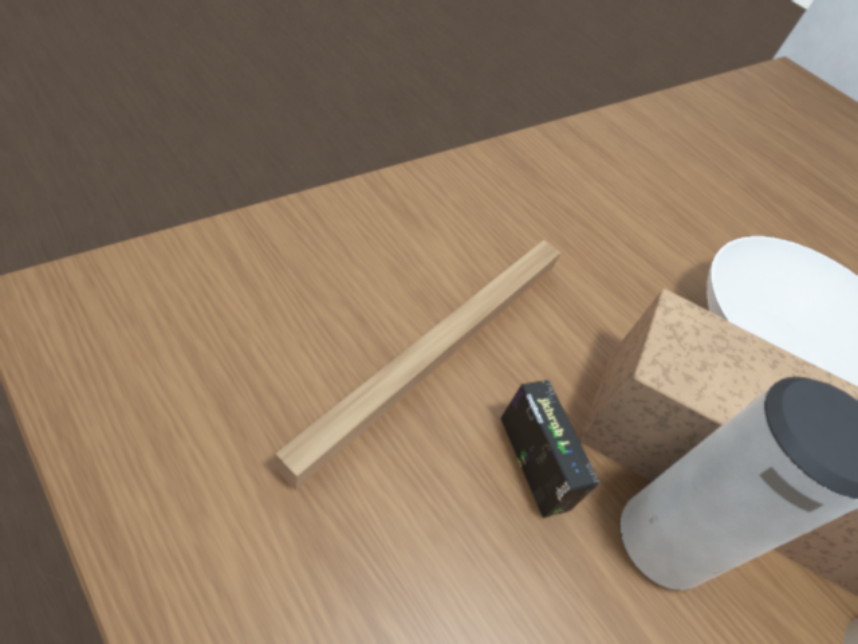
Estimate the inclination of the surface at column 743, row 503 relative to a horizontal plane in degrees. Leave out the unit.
90

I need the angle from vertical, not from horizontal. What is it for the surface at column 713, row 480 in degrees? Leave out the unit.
0

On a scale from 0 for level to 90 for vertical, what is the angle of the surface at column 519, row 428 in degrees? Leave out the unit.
90

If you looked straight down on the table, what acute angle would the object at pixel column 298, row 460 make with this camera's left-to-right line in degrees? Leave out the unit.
49

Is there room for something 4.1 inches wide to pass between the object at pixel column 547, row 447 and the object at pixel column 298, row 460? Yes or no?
No

